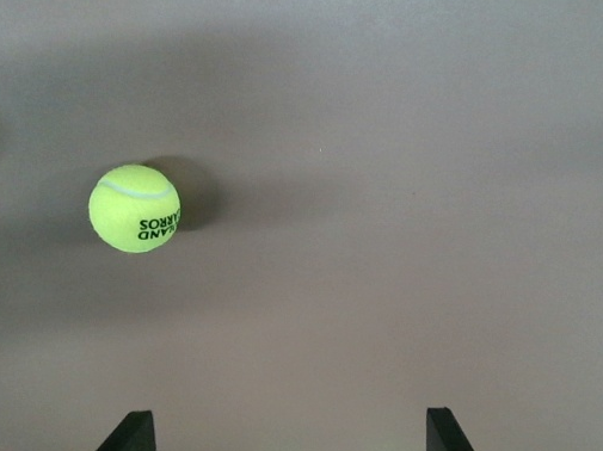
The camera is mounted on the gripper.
[request] Distance of the tennis ball seen at column 134, row 205 from the gripper fingertips?
[reply] About 238 mm
